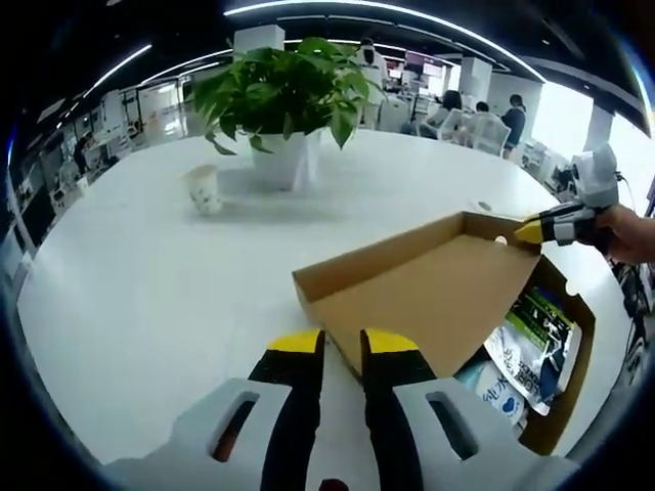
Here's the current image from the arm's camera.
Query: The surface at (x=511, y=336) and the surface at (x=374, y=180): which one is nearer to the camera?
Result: the surface at (x=511, y=336)
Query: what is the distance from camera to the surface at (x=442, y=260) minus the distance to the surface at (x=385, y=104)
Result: -2.293 meters
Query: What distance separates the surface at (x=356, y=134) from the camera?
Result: 0.809 meters
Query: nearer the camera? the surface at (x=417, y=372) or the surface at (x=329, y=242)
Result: the surface at (x=417, y=372)
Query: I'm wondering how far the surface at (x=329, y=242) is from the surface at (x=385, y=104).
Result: 2.974 meters
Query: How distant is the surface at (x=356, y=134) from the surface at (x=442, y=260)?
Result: 0.706 meters
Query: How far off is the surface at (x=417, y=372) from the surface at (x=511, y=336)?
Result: 0.174 meters
